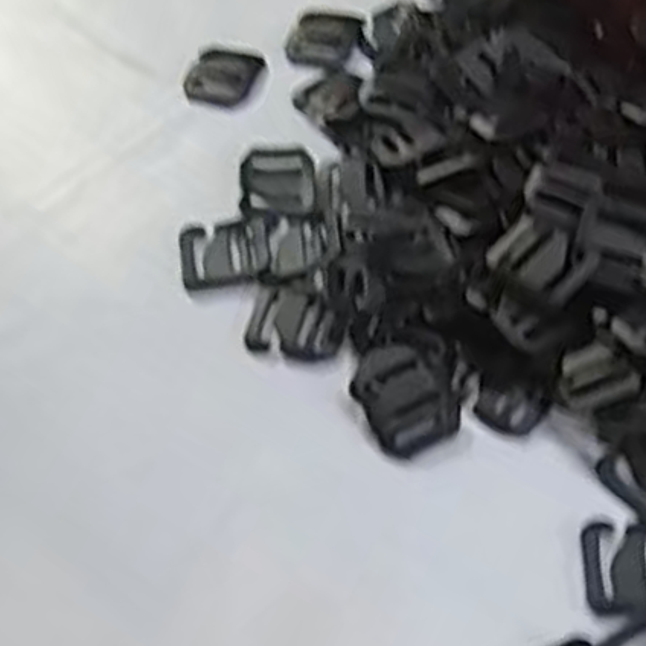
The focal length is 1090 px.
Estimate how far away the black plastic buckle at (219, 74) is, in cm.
47.9
